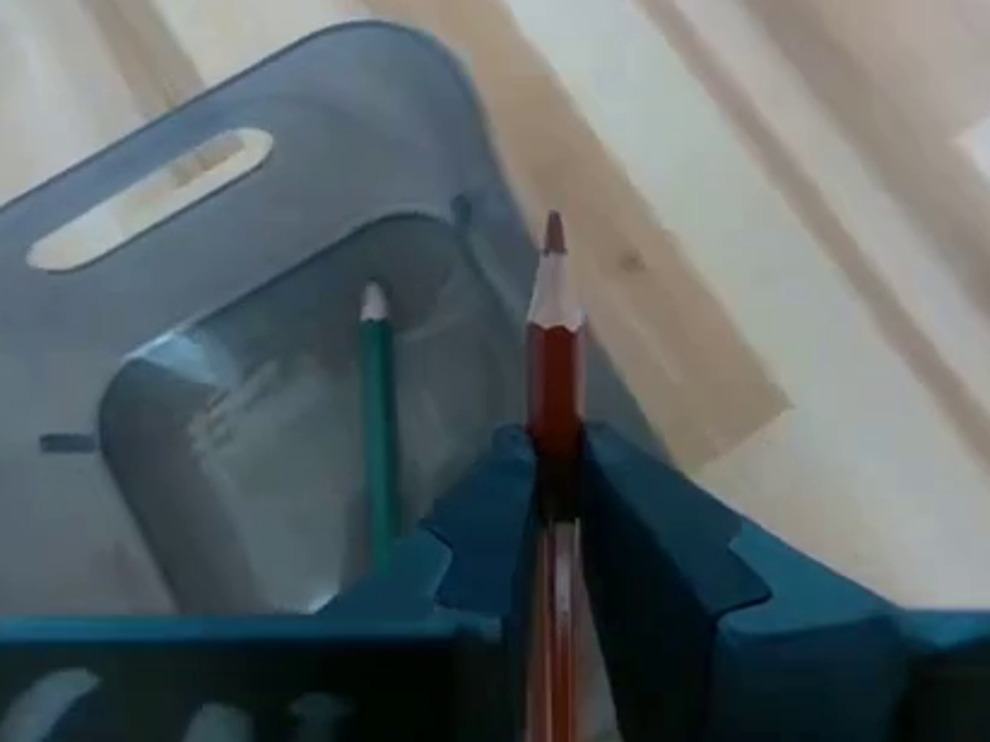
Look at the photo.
(1) For the next grasp on the green pencil at (372, 417), shift left or shift right?
Solution: Left.
(2) Give me the range from the camera to the green pencil at (372, 417). Measure in centimetres.
Solution: 22.2 centimetres.
